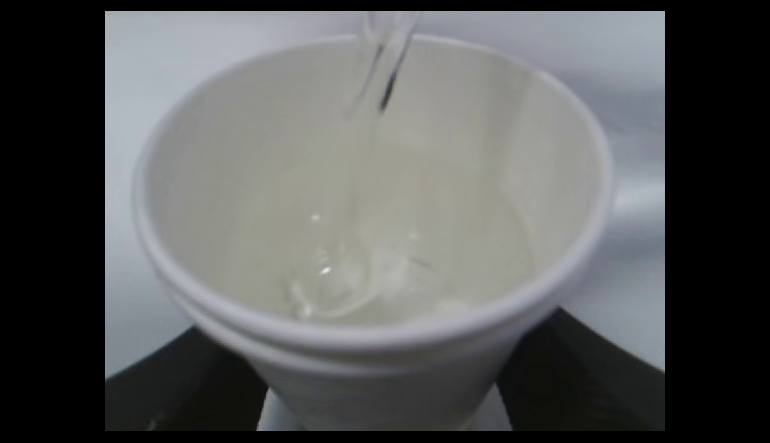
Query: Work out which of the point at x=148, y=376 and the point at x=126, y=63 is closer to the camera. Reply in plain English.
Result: The point at x=148, y=376 is in front.
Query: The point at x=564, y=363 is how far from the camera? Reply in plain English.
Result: Looks like 3.1 inches.
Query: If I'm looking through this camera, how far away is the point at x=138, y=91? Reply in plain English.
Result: The depth is 9.1 inches.
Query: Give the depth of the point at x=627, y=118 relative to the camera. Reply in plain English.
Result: I'd estimate 9.0 inches.
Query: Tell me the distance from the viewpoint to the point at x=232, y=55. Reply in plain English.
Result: Estimated at 10.3 inches.
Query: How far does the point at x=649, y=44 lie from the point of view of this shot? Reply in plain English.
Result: Depth: 11.5 inches.
